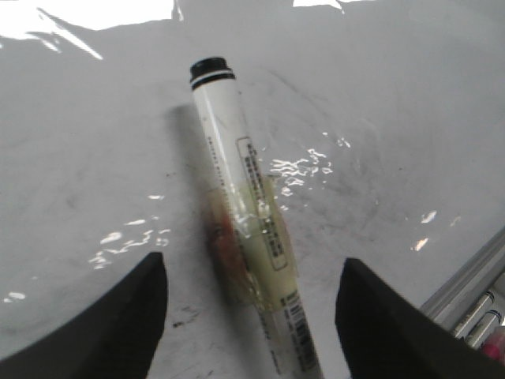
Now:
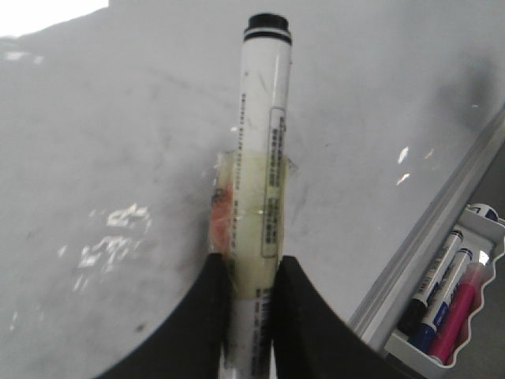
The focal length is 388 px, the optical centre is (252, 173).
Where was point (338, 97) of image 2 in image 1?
[415, 129]
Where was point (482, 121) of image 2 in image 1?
out of view
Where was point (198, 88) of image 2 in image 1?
[304, 92]
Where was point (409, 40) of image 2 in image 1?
[484, 95]
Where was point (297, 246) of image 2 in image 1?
[361, 251]
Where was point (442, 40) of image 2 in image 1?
out of view
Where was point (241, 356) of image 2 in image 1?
moved
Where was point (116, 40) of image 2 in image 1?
[251, 38]
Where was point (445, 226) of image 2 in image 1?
[493, 272]
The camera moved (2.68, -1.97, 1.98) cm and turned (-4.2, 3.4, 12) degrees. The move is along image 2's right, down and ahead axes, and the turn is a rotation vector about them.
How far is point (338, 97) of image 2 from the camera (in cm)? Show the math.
In image 1: (415, 129)
Lens distortion: small
With the camera's turn undone = (415, 129) rotated by (4.2, -3.4, -12) degrees = (375, 71)
Parallax in x = 375 − 338 = 37 px
Pixels from centre = 375 − 252 = 123 px
Depth = (focal length × move right − pixels from centre × move ahead) / parallax = (388 × 2.68 − 123 × 1.98) / 37 = (1039.84 − 243.54) / 37 = 796.3 / 37 = 21.5 cm
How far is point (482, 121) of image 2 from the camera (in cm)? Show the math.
In image 1: out of view, so can't triangulate
Depth ≈ 32.0 cm
